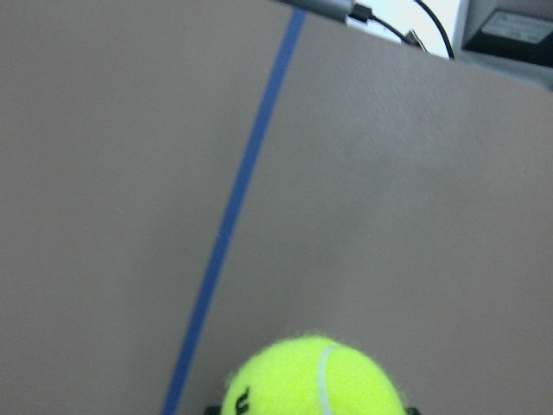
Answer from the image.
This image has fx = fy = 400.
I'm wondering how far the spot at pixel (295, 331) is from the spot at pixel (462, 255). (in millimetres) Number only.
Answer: 129
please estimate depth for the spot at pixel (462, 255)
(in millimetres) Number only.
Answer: 278
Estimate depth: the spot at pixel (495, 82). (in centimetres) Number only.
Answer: 28.7
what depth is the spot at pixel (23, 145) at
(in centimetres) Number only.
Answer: 30.4
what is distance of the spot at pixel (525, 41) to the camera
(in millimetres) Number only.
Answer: 343
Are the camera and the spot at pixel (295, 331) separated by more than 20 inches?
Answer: No
